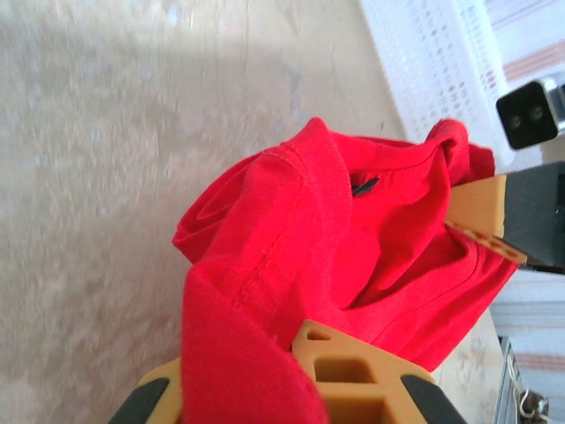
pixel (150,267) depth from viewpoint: 16.7 cm
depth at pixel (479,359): 50.8 cm
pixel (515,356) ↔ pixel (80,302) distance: 79.6 cm
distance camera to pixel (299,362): 6.8 cm
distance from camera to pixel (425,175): 16.4 cm
